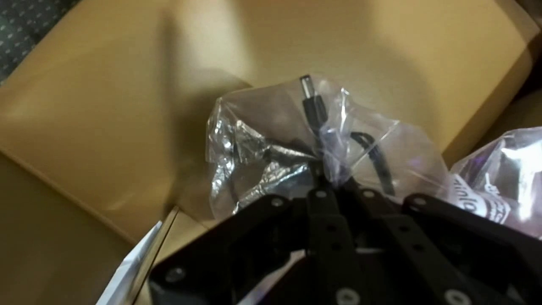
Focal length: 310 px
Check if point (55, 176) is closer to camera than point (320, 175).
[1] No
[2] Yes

1

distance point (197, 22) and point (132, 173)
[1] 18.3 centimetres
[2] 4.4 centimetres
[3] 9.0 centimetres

1

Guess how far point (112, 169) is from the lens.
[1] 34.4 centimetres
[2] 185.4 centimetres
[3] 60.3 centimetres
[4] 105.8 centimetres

1

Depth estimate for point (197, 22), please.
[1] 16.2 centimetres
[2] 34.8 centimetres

2

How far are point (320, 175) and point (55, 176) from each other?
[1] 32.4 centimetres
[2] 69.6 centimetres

1

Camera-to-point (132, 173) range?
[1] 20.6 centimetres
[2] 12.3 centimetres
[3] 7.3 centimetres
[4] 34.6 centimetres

4

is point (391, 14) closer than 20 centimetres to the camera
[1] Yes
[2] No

2

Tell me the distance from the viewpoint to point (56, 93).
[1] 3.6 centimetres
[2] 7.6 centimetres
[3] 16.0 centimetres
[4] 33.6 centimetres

4

